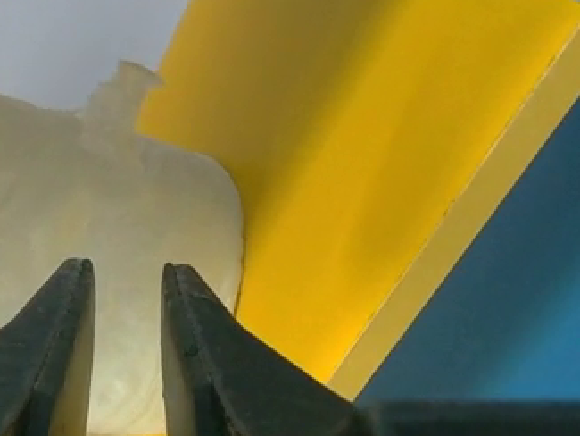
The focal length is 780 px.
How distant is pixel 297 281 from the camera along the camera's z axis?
0.227 meters

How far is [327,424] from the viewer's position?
7.5 cm

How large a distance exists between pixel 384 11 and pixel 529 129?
6.2 cm

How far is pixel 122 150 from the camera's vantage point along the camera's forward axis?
0.240 m

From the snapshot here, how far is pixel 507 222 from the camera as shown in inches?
13.65

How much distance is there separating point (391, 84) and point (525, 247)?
0.149m

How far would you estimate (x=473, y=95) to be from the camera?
0.188 m

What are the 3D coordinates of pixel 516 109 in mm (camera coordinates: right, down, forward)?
(47, -23, 176)

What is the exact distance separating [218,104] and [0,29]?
0.945ft

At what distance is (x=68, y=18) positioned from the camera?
525 millimetres

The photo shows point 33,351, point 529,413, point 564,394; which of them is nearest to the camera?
point 529,413

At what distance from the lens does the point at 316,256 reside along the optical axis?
222 mm

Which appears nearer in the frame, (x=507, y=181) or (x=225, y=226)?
(x=507, y=181)

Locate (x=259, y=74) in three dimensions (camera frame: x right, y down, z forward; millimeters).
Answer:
(-11, -51, 274)

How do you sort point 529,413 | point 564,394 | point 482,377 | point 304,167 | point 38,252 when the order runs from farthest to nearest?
point 482,377, point 564,394, point 304,167, point 38,252, point 529,413

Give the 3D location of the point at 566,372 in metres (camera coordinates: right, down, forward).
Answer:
(0.099, 0.056, 0.309)

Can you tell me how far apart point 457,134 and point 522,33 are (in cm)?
2.6

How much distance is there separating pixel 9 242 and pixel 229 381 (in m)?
0.144

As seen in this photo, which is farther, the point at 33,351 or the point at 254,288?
the point at 254,288

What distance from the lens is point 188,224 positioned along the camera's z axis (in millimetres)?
246

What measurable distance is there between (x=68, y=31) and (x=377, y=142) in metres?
0.382

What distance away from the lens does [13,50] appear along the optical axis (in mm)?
520

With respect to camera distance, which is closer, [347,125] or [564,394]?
[347,125]
